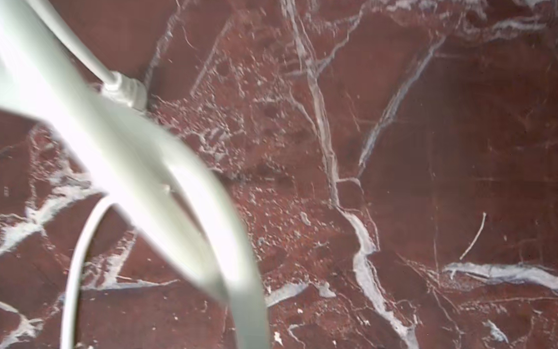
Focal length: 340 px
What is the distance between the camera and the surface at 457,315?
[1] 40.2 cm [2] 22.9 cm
2
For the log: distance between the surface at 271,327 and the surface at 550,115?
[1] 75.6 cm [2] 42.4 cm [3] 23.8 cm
3
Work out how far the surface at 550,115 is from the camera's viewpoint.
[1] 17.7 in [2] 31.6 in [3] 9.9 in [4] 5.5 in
3
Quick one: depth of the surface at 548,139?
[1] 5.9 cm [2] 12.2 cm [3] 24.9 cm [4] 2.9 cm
3
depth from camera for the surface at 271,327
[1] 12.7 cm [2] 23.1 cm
2
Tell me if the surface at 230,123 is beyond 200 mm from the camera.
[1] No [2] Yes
2
